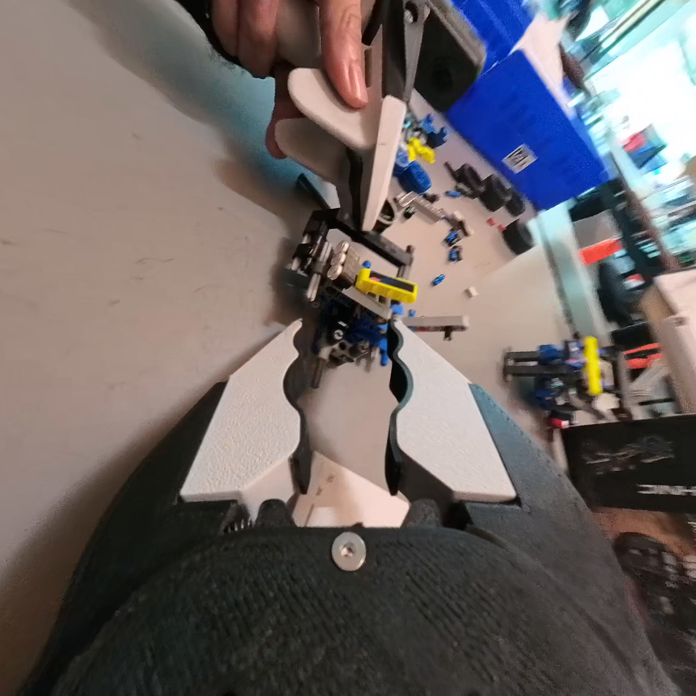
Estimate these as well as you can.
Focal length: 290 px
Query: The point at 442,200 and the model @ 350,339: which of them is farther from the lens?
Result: The point at 442,200, I'd say.
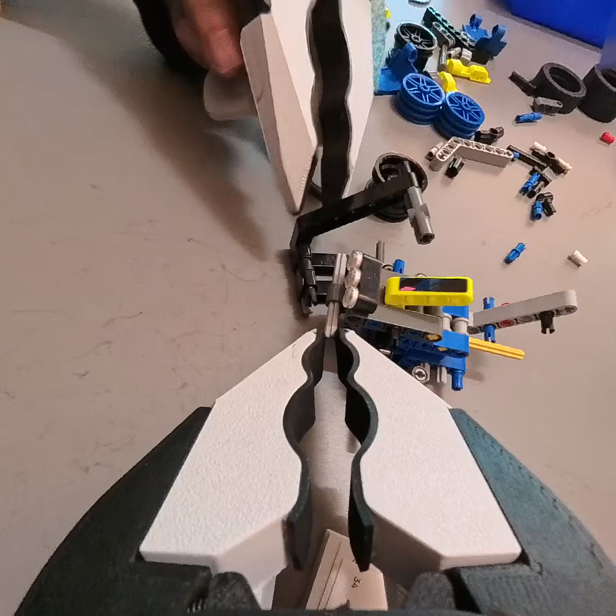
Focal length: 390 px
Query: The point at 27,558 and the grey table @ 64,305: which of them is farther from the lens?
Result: The grey table @ 64,305, I'd say.
